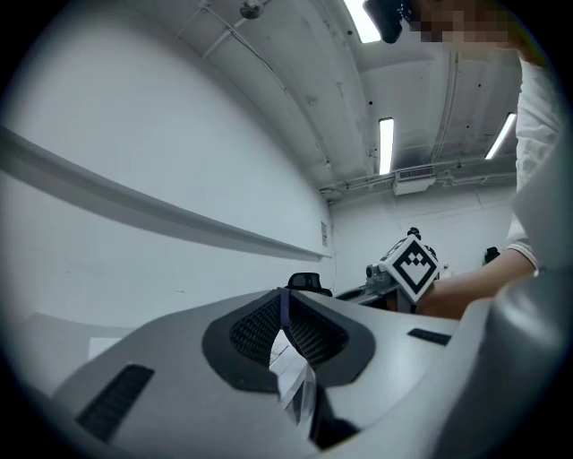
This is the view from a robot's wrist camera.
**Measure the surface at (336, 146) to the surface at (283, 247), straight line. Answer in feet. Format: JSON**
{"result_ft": 6.6}

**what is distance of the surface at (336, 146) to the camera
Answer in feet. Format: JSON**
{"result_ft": 7.1}

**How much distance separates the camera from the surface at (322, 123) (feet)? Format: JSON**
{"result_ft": 5.8}

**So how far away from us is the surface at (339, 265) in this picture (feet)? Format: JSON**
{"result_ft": 10.4}

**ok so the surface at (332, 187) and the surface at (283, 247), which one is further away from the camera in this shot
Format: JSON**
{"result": "surface at (332, 187)"}

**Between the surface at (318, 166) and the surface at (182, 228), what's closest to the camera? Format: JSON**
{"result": "surface at (182, 228)"}

